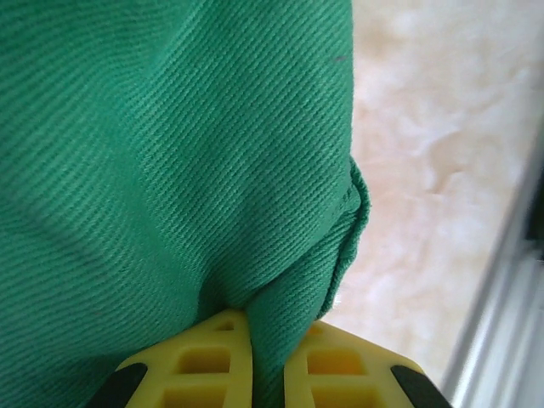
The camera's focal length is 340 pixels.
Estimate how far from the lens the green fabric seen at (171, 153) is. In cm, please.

6.8 cm.

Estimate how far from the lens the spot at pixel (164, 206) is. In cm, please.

7.0 cm.

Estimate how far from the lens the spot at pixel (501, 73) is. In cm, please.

23.0 cm.

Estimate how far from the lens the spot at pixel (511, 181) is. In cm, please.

23.3 cm.

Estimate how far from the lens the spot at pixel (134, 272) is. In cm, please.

6.7 cm.

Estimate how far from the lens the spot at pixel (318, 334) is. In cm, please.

7.6 cm.

